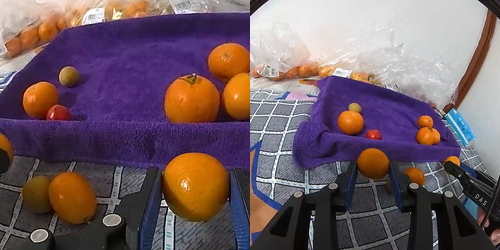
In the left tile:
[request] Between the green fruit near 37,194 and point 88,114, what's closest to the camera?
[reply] green fruit near 37,194
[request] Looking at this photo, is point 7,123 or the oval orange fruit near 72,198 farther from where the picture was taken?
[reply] point 7,123
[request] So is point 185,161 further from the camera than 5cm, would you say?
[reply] Yes
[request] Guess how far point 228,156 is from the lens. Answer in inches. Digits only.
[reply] 5.7
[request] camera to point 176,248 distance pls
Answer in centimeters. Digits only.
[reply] 12.8
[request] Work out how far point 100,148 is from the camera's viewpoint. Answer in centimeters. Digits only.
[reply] 17.8
